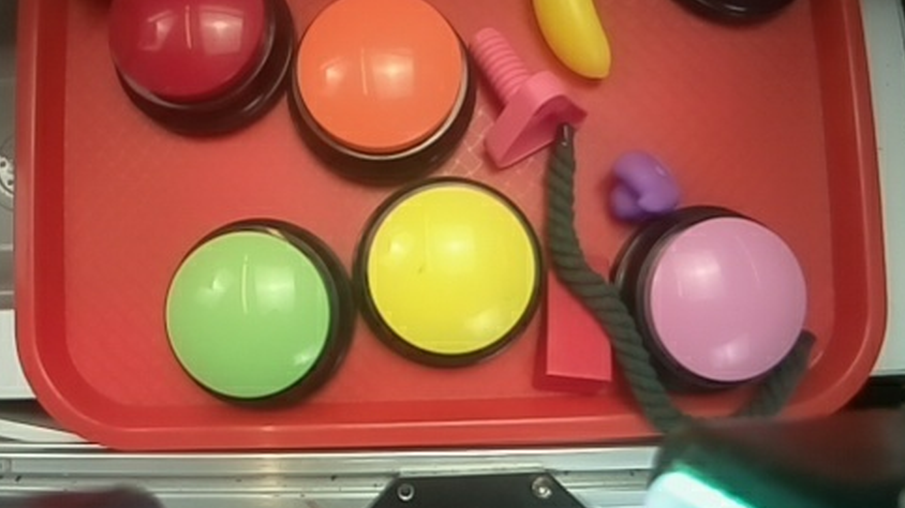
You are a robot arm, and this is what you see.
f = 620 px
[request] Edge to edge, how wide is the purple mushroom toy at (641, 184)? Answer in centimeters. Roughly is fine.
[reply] 3 cm
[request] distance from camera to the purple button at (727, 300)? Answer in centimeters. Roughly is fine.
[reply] 26 cm
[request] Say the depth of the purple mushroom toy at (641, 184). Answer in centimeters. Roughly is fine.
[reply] 27 cm
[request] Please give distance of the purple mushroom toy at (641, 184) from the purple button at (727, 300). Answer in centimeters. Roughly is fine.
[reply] 6 cm
